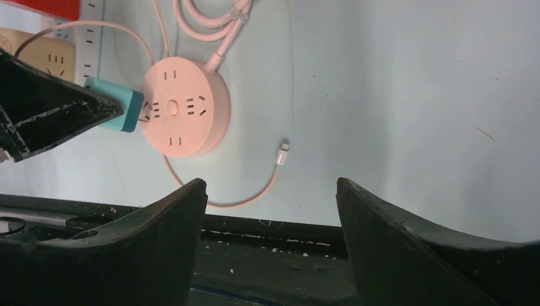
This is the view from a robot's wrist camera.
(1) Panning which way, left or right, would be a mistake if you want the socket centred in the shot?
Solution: Right
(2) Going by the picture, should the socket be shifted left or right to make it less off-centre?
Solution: Right
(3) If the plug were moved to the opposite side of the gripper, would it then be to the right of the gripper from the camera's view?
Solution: Yes
